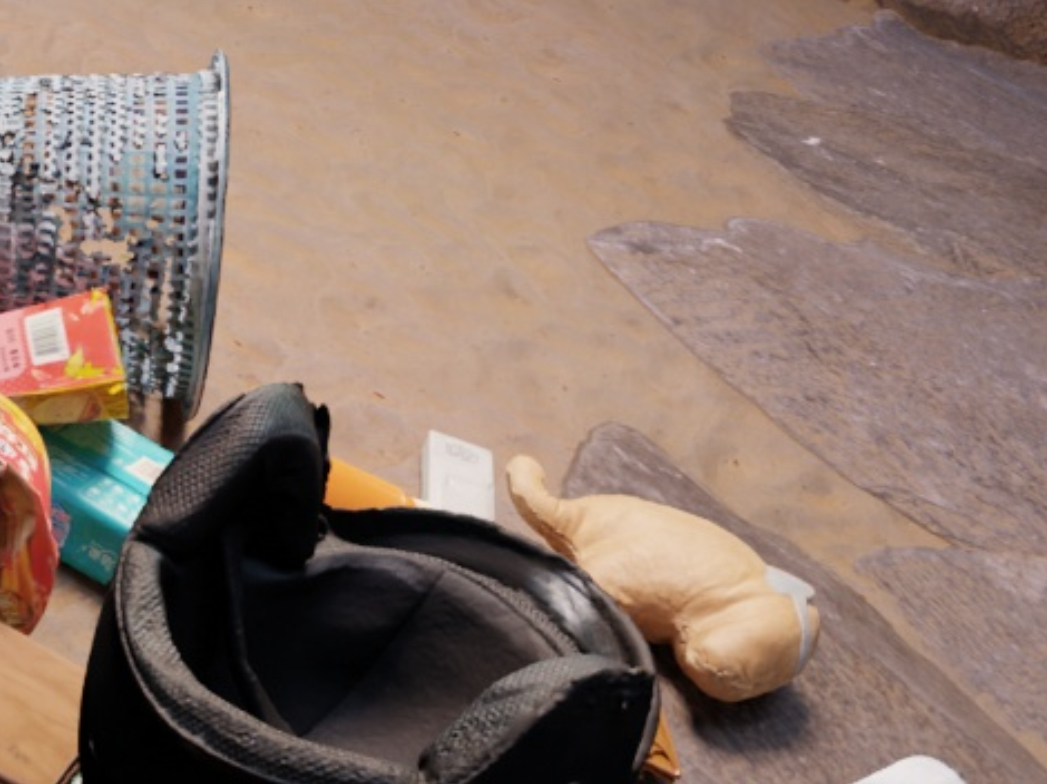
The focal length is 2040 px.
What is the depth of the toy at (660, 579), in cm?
131.0
